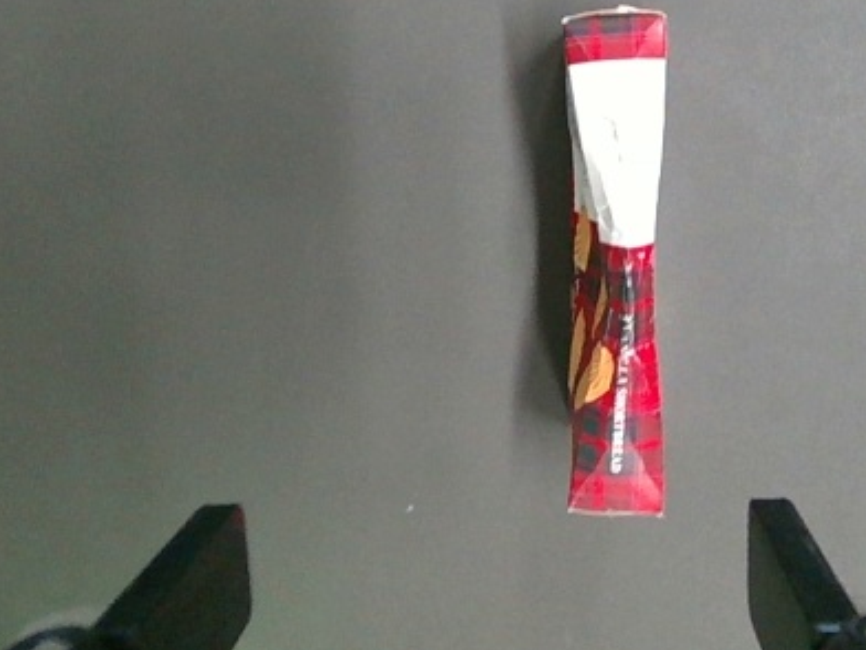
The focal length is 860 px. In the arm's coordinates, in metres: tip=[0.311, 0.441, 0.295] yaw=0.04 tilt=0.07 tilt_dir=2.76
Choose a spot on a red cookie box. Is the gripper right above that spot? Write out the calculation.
Red cookie box: pixel (617, 273)
Where the gripper would land: (565, 258)
Error right in the picture: about 0.026 m
Error up in the picture: about 0.012 m
Picture right, in the arm's axes = (cos(yaw), sin(yaw)) = (cos(0.04), sin(0.04)) = (0.999, 0.040)
Picture up, in the arm's axes = (-sin(yaw), cos(yaw)) = (-0.040, 0.999)
Move = error right * picture right + error up * picture up = 0.026 * (0.999, 0.040) + 0.012 * (-0.040, 0.999) = (0.025, 0.013) m
Target = tip + move = (0.311, 0.441) + (0.025, 0.013) = (0.336, 0.454) m
Distance to move = sqrt(0.025^2 + 0.013^2) = 0.028 m
Lined up (within 0.02 m)? 0.028 >= 0.02, so no
